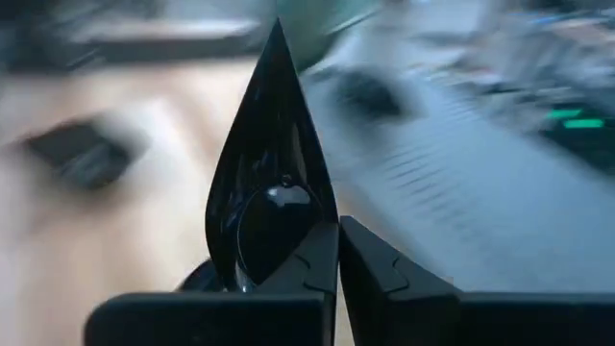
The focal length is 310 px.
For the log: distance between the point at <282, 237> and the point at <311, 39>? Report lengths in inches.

11.2 inches

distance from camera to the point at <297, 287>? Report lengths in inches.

2.4 inches

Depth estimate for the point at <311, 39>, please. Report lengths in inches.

13.4 inches

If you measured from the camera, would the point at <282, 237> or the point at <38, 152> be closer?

the point at <282, 237>

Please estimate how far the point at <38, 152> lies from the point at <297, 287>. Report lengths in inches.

14.3 inches

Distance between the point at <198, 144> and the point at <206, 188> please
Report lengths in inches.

3.1 inches

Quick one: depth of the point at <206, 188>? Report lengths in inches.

13.6 inches

